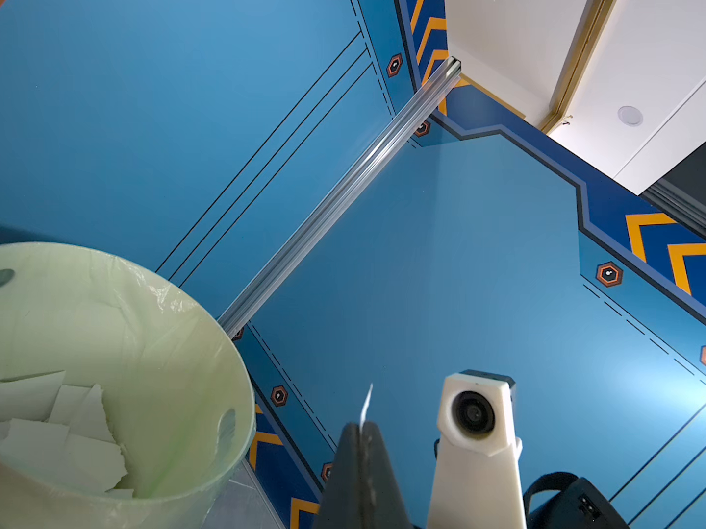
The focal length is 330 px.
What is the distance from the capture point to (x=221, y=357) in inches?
16.70

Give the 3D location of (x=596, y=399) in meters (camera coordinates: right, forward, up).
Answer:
(0.442, 0.589, -0.228)

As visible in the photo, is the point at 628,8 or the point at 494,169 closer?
the point at 494,169

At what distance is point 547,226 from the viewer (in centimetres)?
66.6

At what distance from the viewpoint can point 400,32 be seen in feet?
2.020

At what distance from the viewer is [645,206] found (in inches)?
24.17

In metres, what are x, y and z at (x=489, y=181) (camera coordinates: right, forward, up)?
(0.305, 0.723, 0.175)

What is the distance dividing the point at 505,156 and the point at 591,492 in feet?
2.137

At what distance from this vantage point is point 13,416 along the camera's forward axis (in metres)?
0.387

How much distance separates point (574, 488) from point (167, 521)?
27.7 centimetres

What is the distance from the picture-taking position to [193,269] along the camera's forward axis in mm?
679

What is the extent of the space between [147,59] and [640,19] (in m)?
2.165

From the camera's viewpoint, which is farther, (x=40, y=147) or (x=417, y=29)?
(x=417, y=29)

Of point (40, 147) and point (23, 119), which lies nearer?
point (23, 119)

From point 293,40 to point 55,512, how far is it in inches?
21.08

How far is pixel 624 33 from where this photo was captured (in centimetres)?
159.9

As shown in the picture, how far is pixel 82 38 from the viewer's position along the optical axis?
33.0 centimetres
